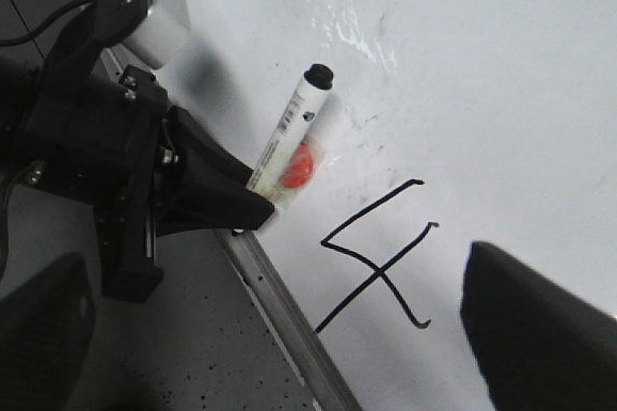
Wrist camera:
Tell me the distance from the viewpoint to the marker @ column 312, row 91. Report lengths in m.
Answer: 0.265 metres.
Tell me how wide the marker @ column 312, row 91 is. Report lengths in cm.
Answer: 1.6 centimetres.
